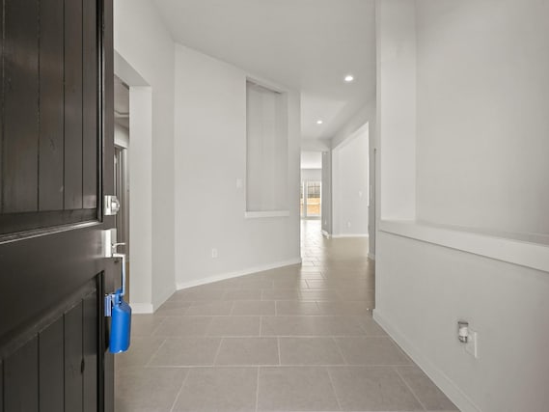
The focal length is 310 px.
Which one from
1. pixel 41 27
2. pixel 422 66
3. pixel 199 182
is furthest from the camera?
pixel 199 182

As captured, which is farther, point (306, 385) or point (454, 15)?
point (454, 15)

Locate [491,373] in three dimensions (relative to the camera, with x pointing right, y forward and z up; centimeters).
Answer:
(91, 130, -71)

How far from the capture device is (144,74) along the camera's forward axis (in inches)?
105

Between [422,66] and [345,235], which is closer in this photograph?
[422,66]

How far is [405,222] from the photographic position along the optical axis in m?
2.25

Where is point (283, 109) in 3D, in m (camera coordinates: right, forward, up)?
(0.14, 4.95, 1.54)

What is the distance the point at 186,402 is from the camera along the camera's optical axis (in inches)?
61.5

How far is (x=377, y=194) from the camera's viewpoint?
2.67 metres

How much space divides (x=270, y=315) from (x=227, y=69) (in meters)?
3.06

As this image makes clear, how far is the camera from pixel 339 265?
4864 mm

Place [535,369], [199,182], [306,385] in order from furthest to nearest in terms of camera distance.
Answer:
[199,182] > [306,385] > [535,369]

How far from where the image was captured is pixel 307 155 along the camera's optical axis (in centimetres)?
1260

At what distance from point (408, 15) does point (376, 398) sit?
109 inches

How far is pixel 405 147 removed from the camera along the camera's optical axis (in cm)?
254

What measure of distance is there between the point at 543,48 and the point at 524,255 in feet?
3.38

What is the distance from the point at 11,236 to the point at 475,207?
217cm

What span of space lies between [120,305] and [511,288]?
1.46 metres

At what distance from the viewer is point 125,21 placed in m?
2.30

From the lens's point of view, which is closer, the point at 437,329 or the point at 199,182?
the point at 437,329

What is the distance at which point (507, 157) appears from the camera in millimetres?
1654

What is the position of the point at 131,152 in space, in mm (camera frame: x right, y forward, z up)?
(-1310, 2838, 486)

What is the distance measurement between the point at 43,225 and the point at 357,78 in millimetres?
4736
